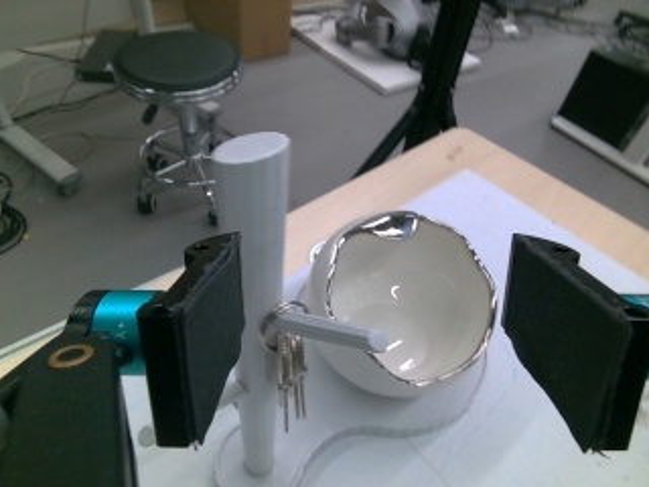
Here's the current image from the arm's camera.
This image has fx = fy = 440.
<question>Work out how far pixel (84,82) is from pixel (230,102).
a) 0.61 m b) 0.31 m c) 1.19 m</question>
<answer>a</answer>
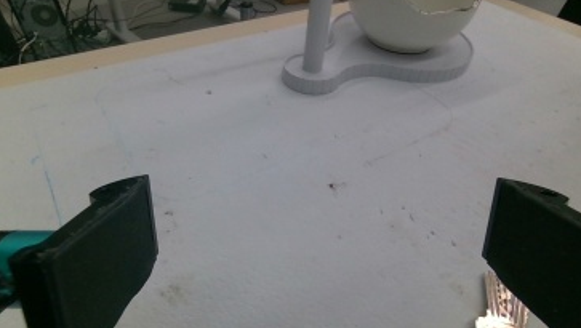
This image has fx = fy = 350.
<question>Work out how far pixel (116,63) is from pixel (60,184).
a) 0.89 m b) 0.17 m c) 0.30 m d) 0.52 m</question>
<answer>b</answer>
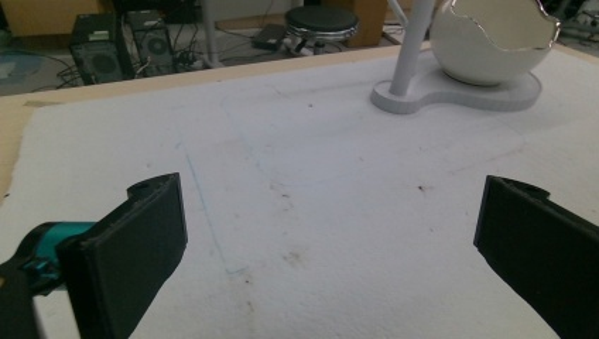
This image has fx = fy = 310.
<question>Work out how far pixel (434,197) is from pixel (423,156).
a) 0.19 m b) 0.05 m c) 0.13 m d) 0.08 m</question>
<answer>b</answer>
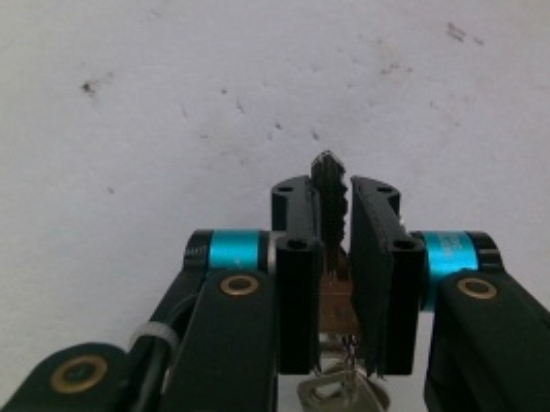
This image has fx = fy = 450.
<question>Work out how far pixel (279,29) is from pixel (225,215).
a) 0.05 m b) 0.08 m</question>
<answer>b</answer>
